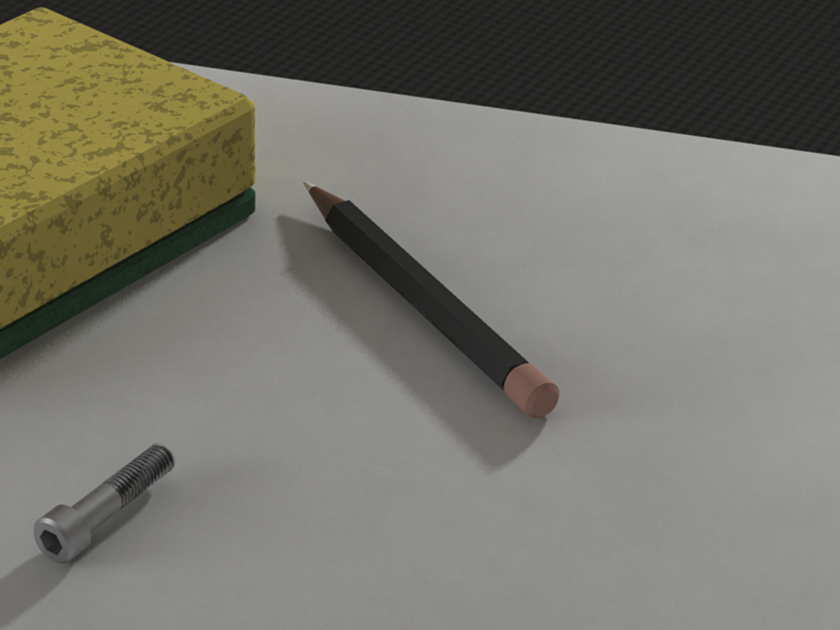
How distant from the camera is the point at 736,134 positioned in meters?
2.450

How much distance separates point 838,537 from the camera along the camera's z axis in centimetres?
47.2

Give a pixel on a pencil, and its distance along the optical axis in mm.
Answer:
(439, 305), 520 mm

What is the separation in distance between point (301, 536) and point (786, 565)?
88 mm

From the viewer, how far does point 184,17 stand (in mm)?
2619

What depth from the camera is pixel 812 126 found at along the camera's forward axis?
2468 millimetres

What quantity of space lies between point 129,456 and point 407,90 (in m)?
2.033

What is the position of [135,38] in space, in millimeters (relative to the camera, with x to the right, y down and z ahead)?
(-285, -277, 2579)

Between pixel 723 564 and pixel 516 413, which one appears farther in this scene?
pixel 516 413

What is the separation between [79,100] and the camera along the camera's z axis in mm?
542

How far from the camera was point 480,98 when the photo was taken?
2.496 metres

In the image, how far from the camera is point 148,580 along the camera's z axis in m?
0.456

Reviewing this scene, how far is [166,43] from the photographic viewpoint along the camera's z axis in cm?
257.2

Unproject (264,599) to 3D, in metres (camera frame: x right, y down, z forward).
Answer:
(-0.027, 0.050, 0.453)

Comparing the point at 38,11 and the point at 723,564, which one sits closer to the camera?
the point at 723,564

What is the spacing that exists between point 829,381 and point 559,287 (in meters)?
0.062

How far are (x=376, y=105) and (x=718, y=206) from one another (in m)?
0.087

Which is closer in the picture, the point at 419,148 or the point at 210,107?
the point at 210,107
